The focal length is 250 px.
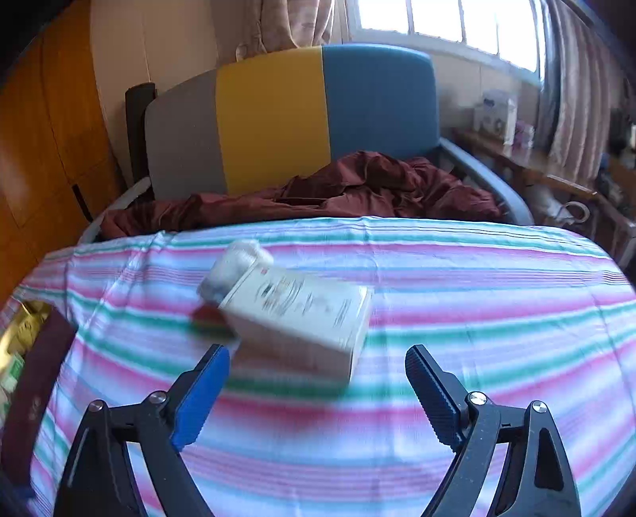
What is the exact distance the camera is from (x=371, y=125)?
639mm

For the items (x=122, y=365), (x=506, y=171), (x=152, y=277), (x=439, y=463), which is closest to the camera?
(x=439, y=463)

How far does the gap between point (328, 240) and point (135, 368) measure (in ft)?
0.818

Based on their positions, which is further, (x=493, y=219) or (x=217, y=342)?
(x=493, y=219)

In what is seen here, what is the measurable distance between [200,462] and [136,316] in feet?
0.575

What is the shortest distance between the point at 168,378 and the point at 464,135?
114.6 cm

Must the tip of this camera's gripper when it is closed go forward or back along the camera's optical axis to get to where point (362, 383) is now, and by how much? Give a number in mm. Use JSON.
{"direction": "forward", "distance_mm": 32}

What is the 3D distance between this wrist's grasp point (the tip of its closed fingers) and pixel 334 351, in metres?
0.014

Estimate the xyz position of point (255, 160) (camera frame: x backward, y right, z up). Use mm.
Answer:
(-729, -202, 393)

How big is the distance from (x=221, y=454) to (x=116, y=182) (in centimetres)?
155.6

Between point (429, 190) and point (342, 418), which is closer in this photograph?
point (342, 418)

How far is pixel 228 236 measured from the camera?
0.307 m

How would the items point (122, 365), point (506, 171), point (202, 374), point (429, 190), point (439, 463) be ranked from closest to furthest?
point (202, 374)
point (439, 463)
point (122, 365)
point (429, 190)
point (506, 171)

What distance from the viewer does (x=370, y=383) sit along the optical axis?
0.160 m

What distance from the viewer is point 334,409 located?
5.83 inches

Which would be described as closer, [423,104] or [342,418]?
[342,418]

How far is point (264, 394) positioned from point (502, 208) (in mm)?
526

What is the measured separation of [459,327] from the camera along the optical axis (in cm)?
18.3

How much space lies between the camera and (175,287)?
0.244 m

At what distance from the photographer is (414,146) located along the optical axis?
0.660m

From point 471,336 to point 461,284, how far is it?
62 mm

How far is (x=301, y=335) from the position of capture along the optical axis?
0.141 metres

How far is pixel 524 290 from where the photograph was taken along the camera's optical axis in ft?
0.650

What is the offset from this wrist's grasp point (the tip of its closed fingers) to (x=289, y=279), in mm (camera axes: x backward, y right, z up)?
(-43, -20, 36)

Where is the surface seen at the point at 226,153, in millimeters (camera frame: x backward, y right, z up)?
(-719, -306, 429)

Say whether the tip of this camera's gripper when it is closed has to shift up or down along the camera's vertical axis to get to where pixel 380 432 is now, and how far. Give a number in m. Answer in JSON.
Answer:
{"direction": "down", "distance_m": 0.064}

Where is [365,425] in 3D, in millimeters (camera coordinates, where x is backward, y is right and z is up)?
(-138, 32, -96)
